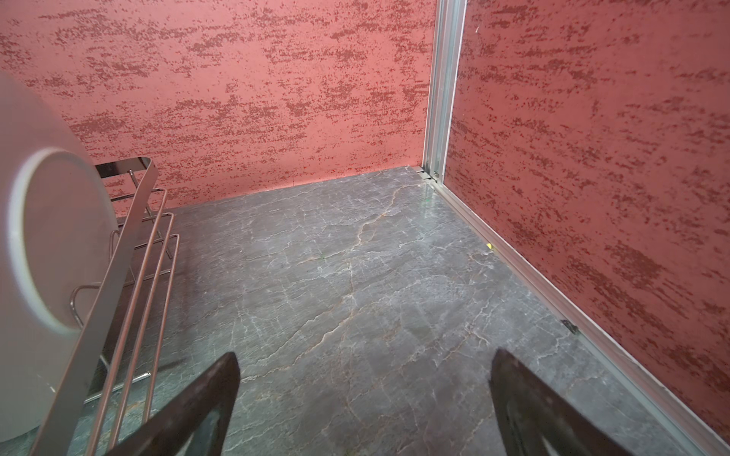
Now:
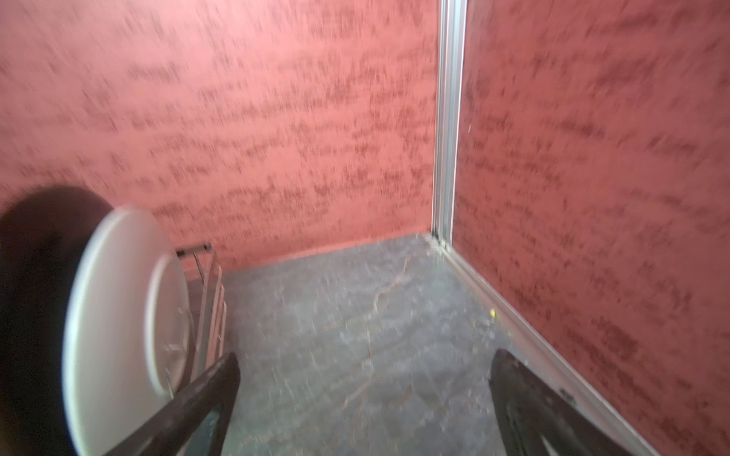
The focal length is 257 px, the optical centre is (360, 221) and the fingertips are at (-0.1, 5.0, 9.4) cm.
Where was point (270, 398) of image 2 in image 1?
[232, 336]
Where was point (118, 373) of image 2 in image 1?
out of view
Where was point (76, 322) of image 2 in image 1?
out of view
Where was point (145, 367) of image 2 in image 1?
[20, 294]
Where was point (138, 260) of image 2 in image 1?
out of view
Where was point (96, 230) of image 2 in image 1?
out of view
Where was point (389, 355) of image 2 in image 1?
[375, 288]
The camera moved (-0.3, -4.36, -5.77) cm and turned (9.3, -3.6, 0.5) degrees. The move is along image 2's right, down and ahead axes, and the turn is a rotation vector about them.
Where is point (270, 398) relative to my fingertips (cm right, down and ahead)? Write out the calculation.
Same point in image 1: (232, 336)
Lens distortion: small
With the camera's turn undone = (232, 336) rotated by (-9.3, 3.6, -0.5) degrees = (242, 387)
Shift in x = 242 - 270 = -28 px
Pixels from centre = 242 - 360 = -118 px
Depth = (focal length * move right - pixels from centre * move ahead) / shift = (257 * (-0.3) - (-118) * (-5.77)) / (-28) = (-77.1 - 680.86) / (-28) = -757.96 / (-28) = 27.1 cm
Right of the camera ≈ -9.5 cm
Down from the camera ≈ 17.5 cm
Offset = (right, down, depth) - fingertips = (-9.5, 17.5, 27.1) - (-0.1, 5.0, 9.4) = (-9.4, 12.5, 17.7) cm
Between the fingers? no
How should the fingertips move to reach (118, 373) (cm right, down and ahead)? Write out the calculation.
Same point in image 1: out of view, so can't triangulate
Estimated depth ≈ 16.0 cm
Right of the camera ≈ -15.1 cm
Down from the camera ≈ 8.9 cm
Offset = (right, down, depth) - fingertips = (-15.1, 8.9, 16.0) - (-0.1, 5.0, 9.4) = (-15.0, 3.9, 6.6) cm
Between the fingers? no
